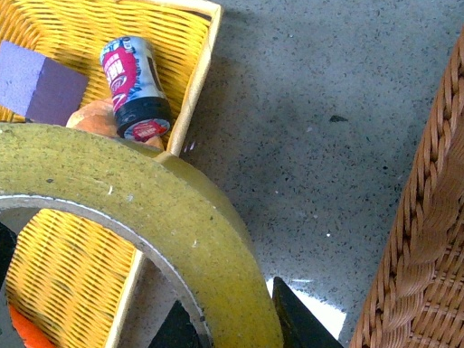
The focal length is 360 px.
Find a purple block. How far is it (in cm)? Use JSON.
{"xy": [33, 85], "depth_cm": 31.9}
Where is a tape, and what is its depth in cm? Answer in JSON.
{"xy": [163, 206], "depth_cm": 7.4}
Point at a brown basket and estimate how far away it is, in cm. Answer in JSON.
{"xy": [416, 342], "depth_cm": 24.1}
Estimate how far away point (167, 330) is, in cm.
7.8
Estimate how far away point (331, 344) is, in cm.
7.3
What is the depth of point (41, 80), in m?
0.321
